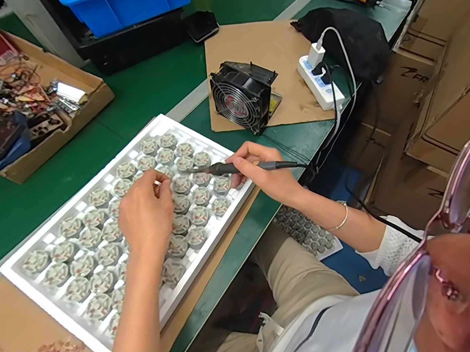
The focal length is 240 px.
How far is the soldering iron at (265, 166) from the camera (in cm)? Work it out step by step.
Edges: (189, 169), (307, 167)
Real span across the view: about 19.3 cm
Apparent span = sqrt((307 - 189)^2 + (169 - 167)^2) = 118 px
Distance = focal length * real span / apparent span = 240 * 19.3 / 118 = 39.3 cm
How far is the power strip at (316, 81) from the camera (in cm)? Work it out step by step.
Edges: (302, 56), (340, 108)
Real span across the view: about 16.4 cm
Apparent span = sqrt((340 - 302)^2 + (108 - 56)^2) = 64 px
Distance = focal length * real span / apparent span = 240 * 16.4 / 64 = 61.5 cm
